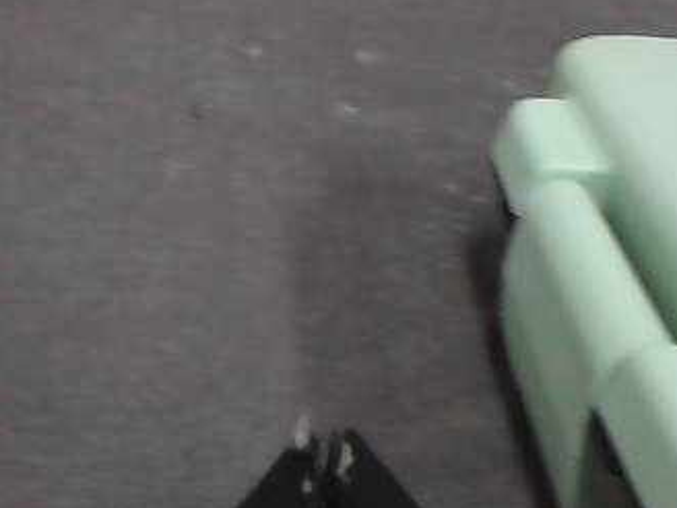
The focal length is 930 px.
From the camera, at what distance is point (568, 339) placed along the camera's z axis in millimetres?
237

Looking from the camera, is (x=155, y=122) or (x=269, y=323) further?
(x=155, y=122)

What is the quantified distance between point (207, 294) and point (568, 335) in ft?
0.47

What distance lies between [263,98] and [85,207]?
0.431ft

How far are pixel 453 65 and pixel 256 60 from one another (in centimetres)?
11.1

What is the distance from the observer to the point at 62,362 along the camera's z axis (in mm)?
299

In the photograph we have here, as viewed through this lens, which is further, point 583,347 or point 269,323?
point 269,323

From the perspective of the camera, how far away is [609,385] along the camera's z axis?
8.44 inches

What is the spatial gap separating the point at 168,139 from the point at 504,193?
0.18 metres

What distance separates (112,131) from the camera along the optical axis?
16.81 inches

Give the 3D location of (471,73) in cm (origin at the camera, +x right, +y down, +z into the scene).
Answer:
(7.4, -10.0, 51.9)

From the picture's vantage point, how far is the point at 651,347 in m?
0.21

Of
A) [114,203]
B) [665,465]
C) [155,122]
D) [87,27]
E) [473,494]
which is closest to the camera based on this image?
[665,465]

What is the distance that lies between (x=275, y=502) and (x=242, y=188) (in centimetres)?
30.4

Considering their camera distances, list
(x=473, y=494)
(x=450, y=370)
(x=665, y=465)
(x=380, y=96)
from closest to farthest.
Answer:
(x=665, y=465), (x=473, y=494), (x=450, y=370), (x=380, y=96)

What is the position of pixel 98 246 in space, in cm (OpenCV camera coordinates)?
(-9.1, -0.3, 35.2)

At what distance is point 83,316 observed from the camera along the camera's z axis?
0.32 meters

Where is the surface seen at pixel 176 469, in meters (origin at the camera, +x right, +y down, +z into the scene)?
(-0.046, 0.061, 0.267)

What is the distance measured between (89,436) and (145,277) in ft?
0.26

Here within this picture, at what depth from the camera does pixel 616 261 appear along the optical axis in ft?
0.79

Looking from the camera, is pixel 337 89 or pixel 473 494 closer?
pixel 473 494

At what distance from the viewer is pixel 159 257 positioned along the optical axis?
13.81 inches

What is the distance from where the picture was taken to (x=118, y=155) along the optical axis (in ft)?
1.34
